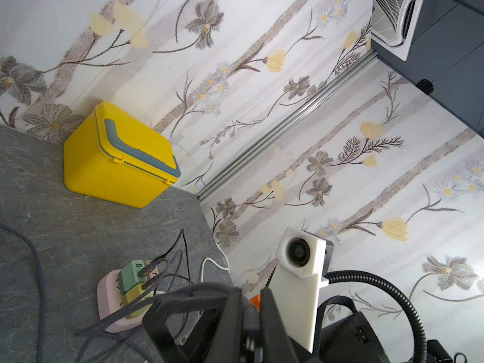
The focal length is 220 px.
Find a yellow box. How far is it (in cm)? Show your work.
Pixel: (121, 166)
Edge pixels: (98, 197), (144, 125)
Apparent size = sqrt((144 - 98)^2 + (197 - 125)^2) = 85 px
Actual size ≈ 20.3 cm
Distance = focal length * actual size / apparent size = 220 * 20.3 / 85 = 52.5 cm
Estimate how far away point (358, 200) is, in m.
0.797
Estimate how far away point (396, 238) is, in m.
0.721
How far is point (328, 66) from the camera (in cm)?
87.5
